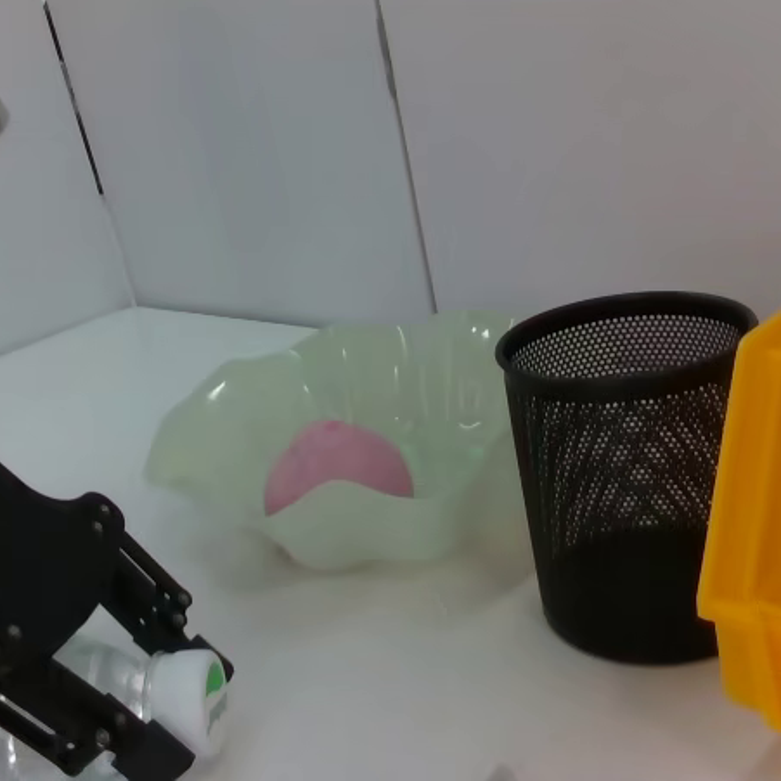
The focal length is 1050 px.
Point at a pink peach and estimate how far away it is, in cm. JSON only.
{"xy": [331, 466], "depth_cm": 45.3}
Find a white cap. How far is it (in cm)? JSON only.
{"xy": [198, 690], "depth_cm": 33.7}
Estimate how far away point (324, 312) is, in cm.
80.8
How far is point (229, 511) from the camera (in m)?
0.444
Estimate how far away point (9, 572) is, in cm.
29.2
